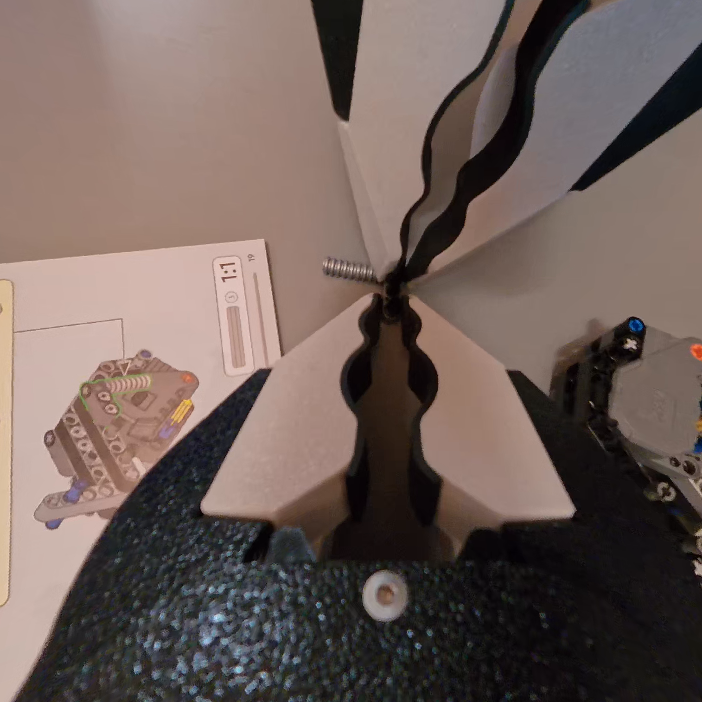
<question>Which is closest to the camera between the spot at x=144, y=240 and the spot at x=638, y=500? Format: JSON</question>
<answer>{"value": "spot at x=638, y=500"}</answer>
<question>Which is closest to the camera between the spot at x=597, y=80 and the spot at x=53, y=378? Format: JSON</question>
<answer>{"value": "spot at x=597, y=80"}</answer>
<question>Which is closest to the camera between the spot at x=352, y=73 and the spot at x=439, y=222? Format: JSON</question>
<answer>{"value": "spot at x=352, y=73"}</answer>
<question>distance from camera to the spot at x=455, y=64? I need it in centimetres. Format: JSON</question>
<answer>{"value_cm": 7.1}</answer>
